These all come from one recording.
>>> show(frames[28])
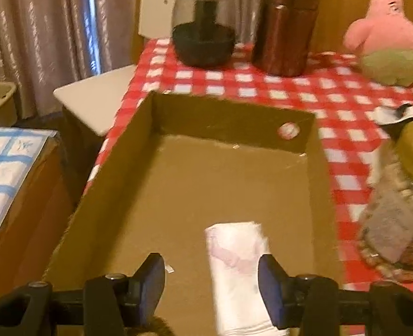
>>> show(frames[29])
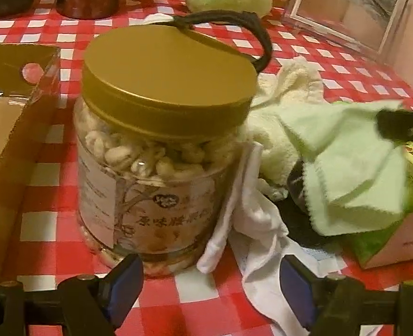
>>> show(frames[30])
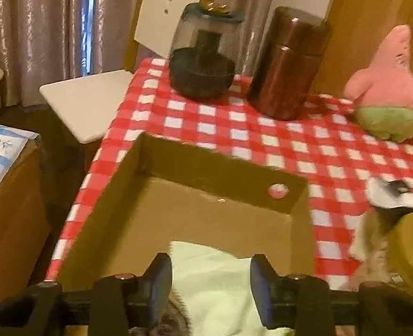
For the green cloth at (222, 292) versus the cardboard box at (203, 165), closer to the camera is the green cloth.
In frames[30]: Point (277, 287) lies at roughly 10 cm from the camera.
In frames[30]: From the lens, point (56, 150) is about 154 cm away.
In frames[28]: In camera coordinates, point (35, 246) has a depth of 87 cm.
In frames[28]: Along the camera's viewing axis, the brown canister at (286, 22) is 58 cm out.
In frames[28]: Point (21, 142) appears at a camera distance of 89 cm.
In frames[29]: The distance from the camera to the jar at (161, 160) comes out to 17 cm.
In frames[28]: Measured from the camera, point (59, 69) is 168 cm away.
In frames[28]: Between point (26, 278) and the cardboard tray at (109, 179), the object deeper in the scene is point (26, 278).
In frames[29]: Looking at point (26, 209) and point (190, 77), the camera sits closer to point (190, 77).
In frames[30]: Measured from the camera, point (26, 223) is 95 cm away.
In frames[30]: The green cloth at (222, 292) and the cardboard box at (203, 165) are 17 cm apart.
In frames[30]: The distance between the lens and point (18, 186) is 86 cm.
